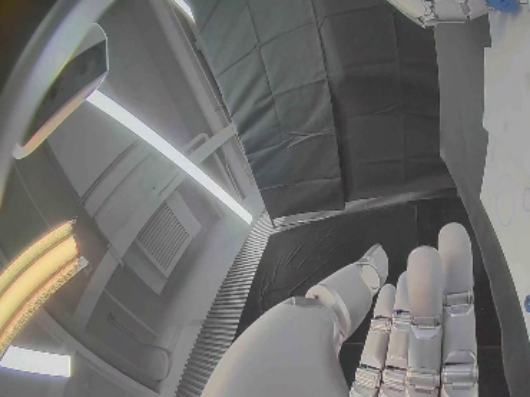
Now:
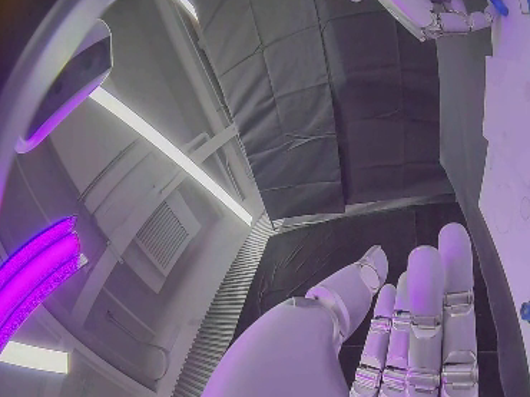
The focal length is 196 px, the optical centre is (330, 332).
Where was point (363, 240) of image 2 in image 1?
[364, 236]
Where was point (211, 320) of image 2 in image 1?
[212, 320]
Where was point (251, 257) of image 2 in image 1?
[252, 256]
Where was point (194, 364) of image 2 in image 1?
[196, 364]
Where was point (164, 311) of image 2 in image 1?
[165, 312]
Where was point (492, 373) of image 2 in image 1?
[495, 367]
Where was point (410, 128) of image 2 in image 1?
[409, 123]
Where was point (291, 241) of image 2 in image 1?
[292, 239]
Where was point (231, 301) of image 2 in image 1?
[232, 301]
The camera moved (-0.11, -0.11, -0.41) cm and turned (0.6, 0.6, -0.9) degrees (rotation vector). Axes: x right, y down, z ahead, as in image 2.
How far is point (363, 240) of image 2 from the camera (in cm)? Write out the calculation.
Match in image 1: (364, 236)
Lens distortion: too large to triangulate
Estimated depth: about 115.6 cm
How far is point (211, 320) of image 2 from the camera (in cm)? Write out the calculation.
Match in image 1: (212, 320)
Lens distortion: too large to triangulate
Estimated depth: about 142.9 cm
